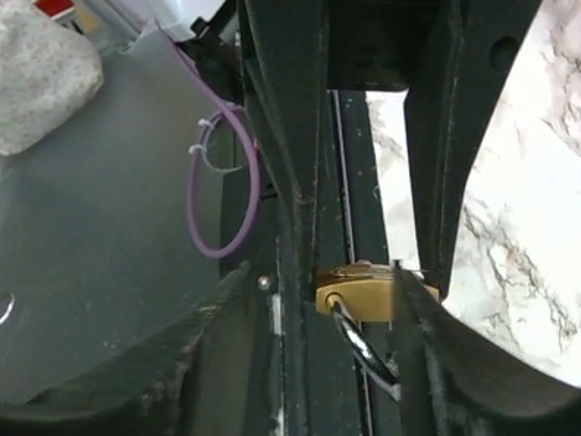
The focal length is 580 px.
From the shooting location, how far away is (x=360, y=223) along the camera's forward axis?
48.1 centimetres

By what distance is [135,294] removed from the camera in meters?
0.58

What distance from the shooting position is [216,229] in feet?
1.83

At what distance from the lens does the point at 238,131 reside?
0.59 metres

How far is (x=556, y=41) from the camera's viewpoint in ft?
1.51

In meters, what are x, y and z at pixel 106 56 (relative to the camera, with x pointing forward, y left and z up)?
(0.842, 0.261, 0.231)

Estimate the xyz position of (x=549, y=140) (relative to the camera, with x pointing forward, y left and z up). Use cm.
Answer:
(42.2, -19.8, 5.9)

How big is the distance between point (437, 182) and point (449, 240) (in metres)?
0.02

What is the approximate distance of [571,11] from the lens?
465 mm

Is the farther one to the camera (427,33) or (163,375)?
(427,33)

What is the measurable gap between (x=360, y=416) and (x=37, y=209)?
0.52 m

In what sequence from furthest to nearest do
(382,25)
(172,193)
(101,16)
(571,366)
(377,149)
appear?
(101,16), (172,193), (377,149), (571,366), (382,25)

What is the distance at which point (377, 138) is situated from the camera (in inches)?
20.19

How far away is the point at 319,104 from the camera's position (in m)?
0.15

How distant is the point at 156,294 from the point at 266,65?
1.465 ft

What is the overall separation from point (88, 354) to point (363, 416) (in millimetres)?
294

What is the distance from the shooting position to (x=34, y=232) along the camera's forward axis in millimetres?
721

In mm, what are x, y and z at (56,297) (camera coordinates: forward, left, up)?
(640, 248, -84)

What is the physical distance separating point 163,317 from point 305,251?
0.40m

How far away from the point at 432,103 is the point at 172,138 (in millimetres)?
534

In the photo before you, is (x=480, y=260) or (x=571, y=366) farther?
(x=480, y=260)

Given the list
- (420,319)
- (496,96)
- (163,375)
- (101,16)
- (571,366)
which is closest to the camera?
(163,375)

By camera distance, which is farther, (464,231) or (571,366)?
(464,231)
